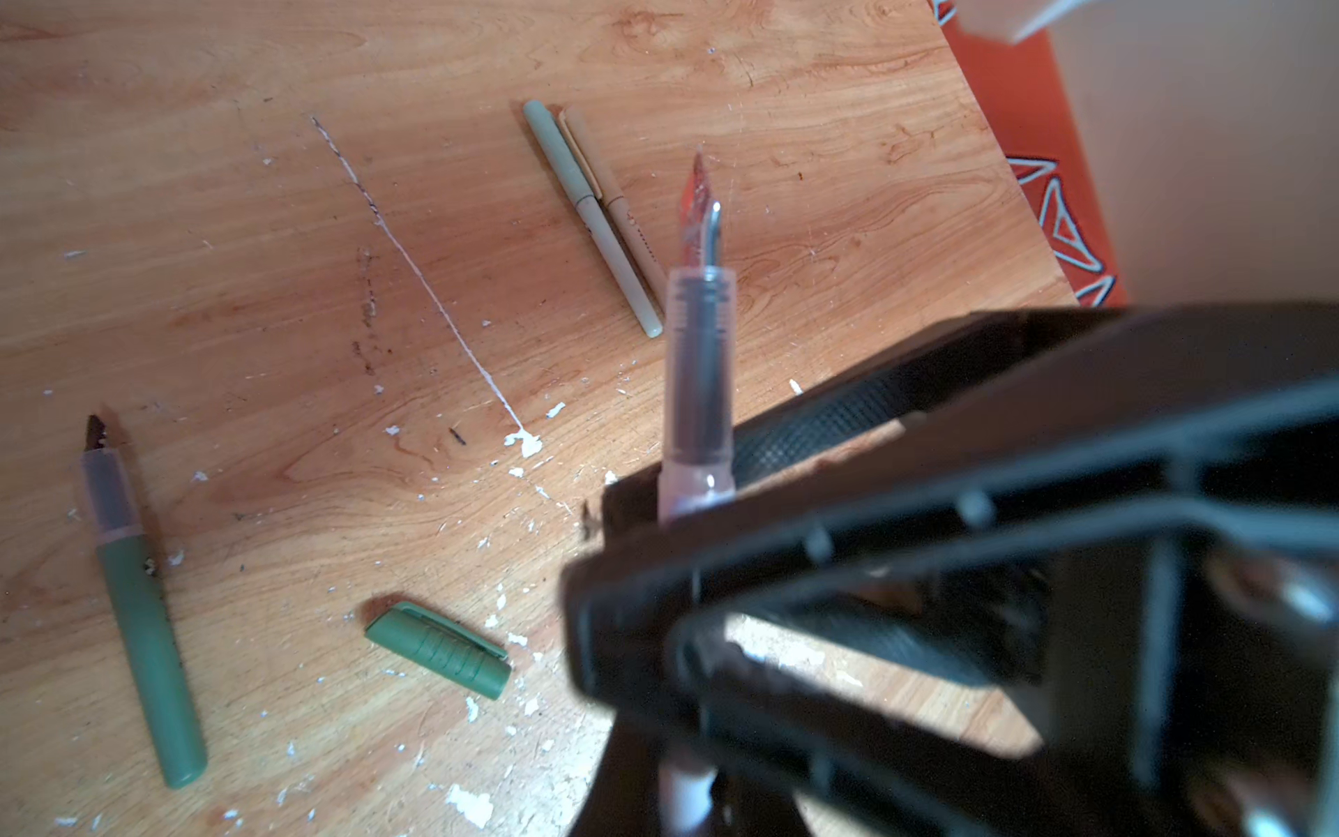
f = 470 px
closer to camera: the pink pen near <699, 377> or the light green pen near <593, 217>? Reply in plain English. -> Comparing how far the pink pen near <699, 377> and the light green pen near <593, 217> are from the camera, the nearer is the pink pen.
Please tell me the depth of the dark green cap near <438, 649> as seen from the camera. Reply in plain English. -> The dark green cap near <438, 649> is at a depth of 18.9 cm.
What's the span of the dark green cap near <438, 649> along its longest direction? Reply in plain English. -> The longest measurement of the dark green cap near <438, 649> is around 5.6 cm.
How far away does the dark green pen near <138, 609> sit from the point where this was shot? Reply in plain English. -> The camera sees the dark green pen near <138, 609> at a depth of 15.9 cm.
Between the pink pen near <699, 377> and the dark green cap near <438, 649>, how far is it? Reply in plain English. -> The segment joining the dark green cap near <438, 649> and the pink pen near <699, 377> has a length of 18.2 cm.
